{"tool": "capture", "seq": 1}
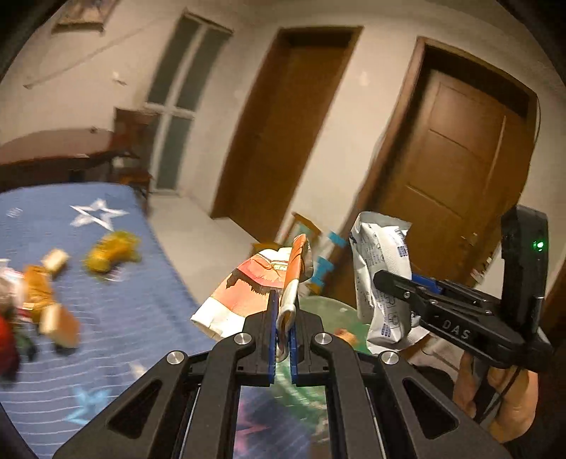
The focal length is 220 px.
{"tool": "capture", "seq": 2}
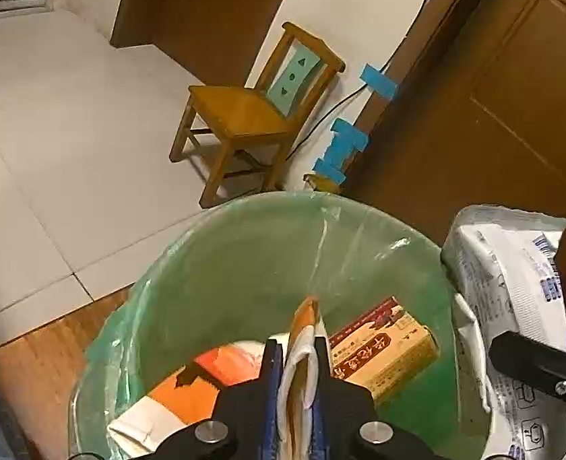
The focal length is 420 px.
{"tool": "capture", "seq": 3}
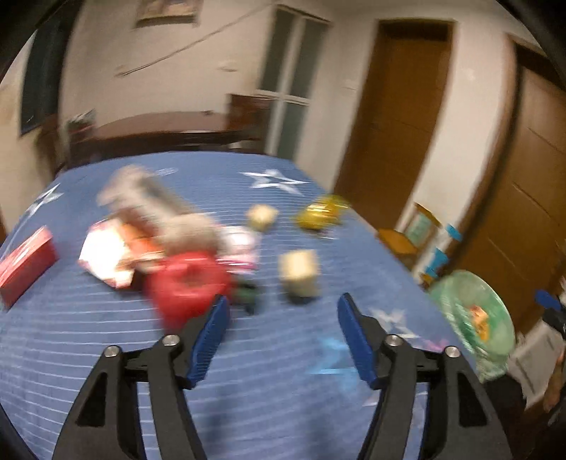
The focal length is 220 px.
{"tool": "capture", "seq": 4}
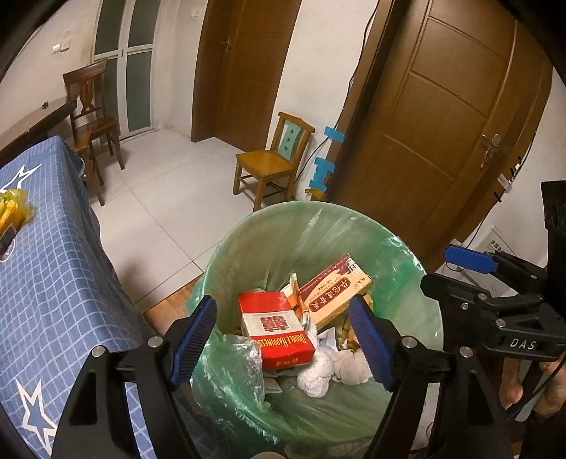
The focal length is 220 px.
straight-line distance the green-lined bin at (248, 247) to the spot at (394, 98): 1.37 metres
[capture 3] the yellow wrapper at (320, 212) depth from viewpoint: 0.42 metres
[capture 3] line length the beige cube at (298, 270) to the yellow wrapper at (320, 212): 0.19 metres
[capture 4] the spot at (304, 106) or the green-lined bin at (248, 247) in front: The green-lined bin at (248, 247)
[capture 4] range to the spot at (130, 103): 1.70 metres
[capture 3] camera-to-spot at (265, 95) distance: 2.23 metres
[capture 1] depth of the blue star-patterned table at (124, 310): 0.27 metres
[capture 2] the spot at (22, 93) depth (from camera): 1.52 metres
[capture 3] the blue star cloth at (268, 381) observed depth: 0.19 metres
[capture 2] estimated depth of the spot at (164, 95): 1.89 metres
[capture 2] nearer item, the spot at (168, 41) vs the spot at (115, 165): The spot at (115, 165)
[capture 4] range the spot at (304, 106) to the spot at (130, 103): 2.14 metres
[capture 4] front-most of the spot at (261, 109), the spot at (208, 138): The spot at (261, 109)
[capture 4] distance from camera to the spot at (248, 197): 1.58 metres
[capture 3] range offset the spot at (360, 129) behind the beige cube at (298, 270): 1.85 metres
